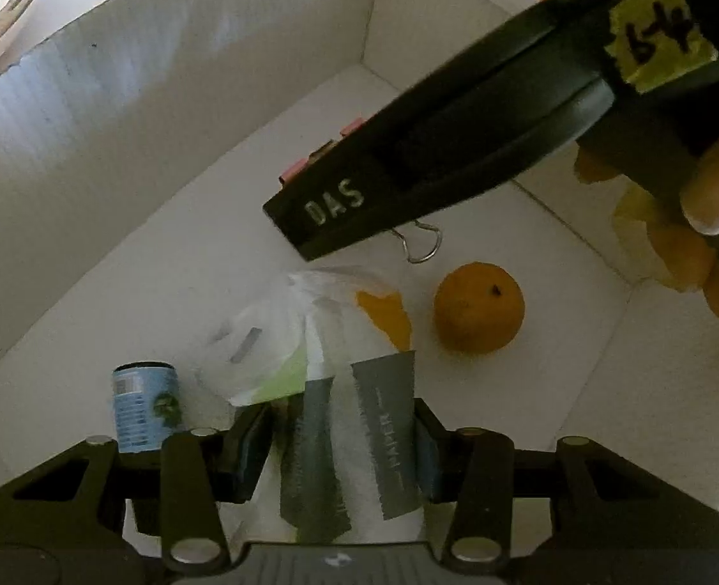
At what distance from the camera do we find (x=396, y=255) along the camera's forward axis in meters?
0.210

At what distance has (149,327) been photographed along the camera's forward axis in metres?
0.179

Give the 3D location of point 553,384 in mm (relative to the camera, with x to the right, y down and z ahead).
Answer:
(89, 42, 201)

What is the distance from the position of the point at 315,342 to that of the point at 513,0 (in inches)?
5.93

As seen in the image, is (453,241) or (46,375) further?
(453,241)

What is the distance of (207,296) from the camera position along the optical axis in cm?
18.8

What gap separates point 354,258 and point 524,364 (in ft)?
0.293

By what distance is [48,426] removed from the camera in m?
0.155

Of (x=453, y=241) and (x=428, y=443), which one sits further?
(x=453, y=241)

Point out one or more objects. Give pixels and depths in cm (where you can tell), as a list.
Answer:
- white cardboard box (85, 176)
- crumpled white wrapper (271, 336)
- small blue-labelled can (143, 406): 14.7 cm
- white tissue pack (348, 432): 11.3 cm

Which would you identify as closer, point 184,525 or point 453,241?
point 184,525

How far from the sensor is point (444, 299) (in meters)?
0.191

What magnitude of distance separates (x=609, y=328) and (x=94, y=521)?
0.752 feet

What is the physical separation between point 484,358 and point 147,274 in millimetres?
149

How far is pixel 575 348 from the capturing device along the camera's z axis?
0.208 metres

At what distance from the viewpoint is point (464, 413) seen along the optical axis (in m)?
0.190

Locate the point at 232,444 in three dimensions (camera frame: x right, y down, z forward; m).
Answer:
(-0.028, 0.033, 0.098)

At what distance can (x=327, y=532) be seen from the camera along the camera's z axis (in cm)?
10.6
